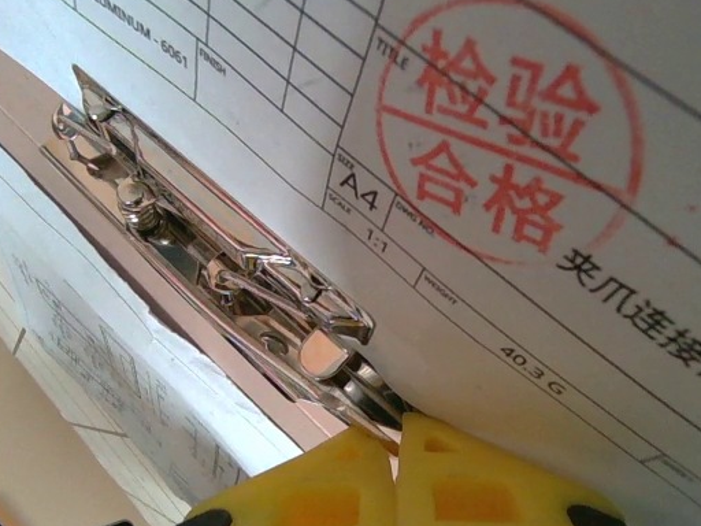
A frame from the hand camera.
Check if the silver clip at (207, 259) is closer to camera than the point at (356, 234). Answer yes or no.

No.

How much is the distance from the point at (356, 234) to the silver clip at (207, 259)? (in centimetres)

4.8

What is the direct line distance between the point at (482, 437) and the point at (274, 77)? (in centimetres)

5.6

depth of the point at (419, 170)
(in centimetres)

5.5

